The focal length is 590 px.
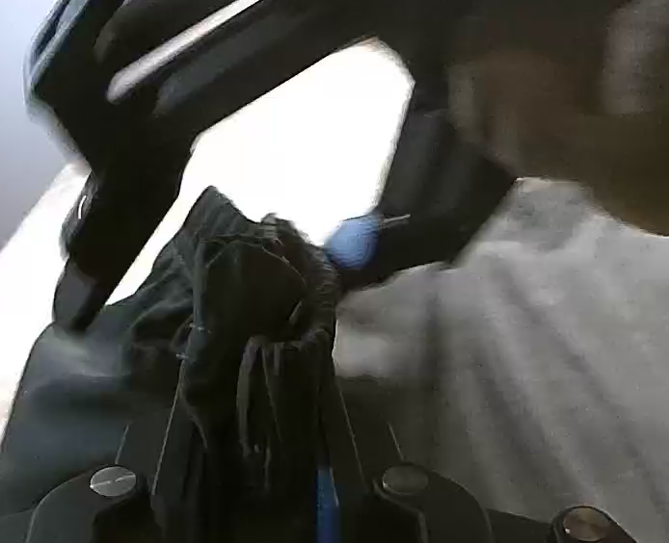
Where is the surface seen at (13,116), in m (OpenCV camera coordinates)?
(-0.386, -0.184, 0.628)

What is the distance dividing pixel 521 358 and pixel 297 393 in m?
0.121

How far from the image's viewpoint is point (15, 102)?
61.8cm

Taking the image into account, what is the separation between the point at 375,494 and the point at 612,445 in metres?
0.118

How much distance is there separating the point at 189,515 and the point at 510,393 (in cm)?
13.9

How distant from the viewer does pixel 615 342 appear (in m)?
0.196

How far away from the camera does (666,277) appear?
21.3 cm

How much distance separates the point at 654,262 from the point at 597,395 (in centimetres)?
7.4

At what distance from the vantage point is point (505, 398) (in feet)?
0.628

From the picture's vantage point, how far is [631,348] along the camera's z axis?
192mm

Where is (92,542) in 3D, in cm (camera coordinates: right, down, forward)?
(-3.0, 3.6, 6.6)

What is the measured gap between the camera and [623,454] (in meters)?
0.160

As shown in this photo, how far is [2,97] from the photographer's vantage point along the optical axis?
0.611 m

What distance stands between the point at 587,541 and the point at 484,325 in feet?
0.502

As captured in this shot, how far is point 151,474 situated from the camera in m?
0.084

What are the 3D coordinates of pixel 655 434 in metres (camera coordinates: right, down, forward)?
(0.101, 0.052, 0.161)

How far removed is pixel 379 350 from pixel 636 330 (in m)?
0.097

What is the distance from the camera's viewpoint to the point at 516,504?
0.518ft
